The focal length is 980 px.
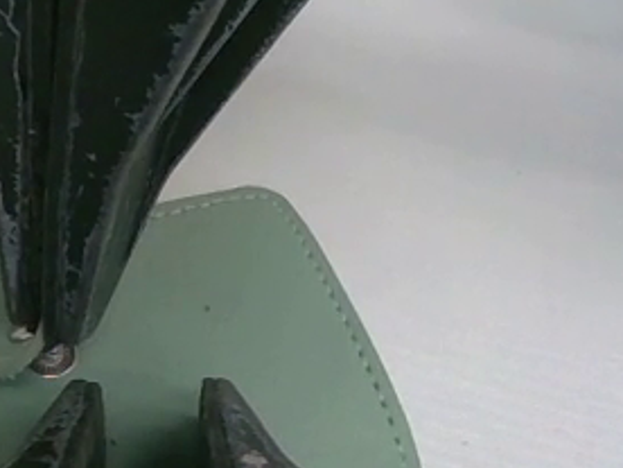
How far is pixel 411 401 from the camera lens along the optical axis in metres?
0.19

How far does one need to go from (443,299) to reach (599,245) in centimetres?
4.3

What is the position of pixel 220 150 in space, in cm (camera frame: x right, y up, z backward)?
(-2.1, 1.9, -22.0)

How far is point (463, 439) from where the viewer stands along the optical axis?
0.19m

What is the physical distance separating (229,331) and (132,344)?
16 millimetres

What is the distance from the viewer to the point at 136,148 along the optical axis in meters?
0.11

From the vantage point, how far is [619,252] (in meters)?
0.23

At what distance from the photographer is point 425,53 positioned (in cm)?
25.7

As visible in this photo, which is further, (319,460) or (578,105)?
(578,105)

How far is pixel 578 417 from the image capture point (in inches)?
7.73

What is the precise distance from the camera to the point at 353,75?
0.804 ft

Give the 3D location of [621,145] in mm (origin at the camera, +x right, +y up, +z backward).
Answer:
(73, 21, -250)

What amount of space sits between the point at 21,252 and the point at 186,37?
4.5 cm

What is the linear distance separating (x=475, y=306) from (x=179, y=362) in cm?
7.6

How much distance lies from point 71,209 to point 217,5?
36mm

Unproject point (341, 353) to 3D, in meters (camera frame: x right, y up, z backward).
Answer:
(0.004, -0.020, -0.162)

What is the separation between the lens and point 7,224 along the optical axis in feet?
0.40

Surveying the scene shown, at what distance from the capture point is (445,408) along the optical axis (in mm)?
190

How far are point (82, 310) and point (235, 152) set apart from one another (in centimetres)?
9.2
